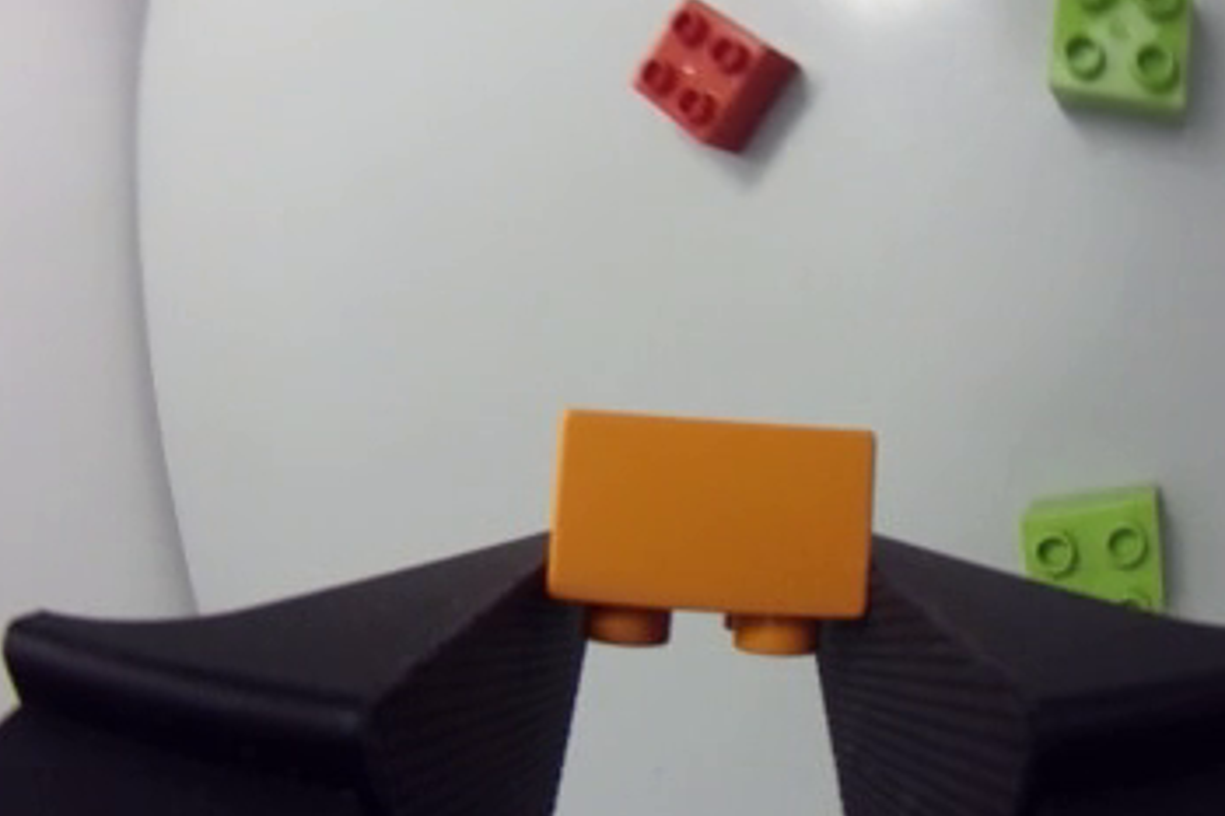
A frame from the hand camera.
Longest side of the orange brick — how long?
Options: 1.9 centimeters | 3.2 centimeters
3.2 centimeters
How far away from the viewer does the orange brick sit?
Options: 12.7 centimeters | 21.1 centimeters | 7.6 centimeters | 35.1 centimeters
7.6 centimeters
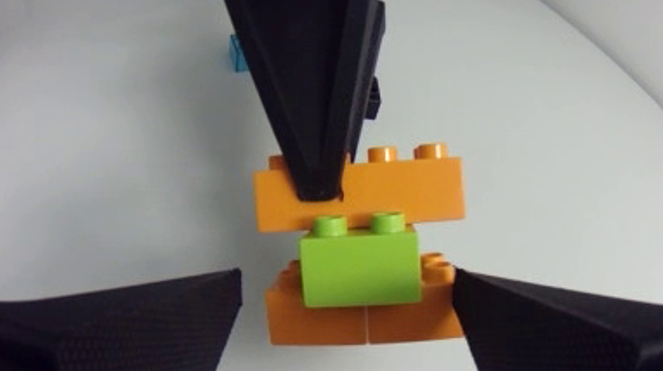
Longest side of the green brick — how long?
Options: 3.3 centimeters | 5.3 centimeters | 2.0 centimeters | 1.2 centimeters
3.3 centimeters
How far away from the viewer does the green brick sit?
Options: 10.4 centimeters | 18.8 centimeters | 5.7 centimeters | 3.1 centimeters
10.4 centimeters
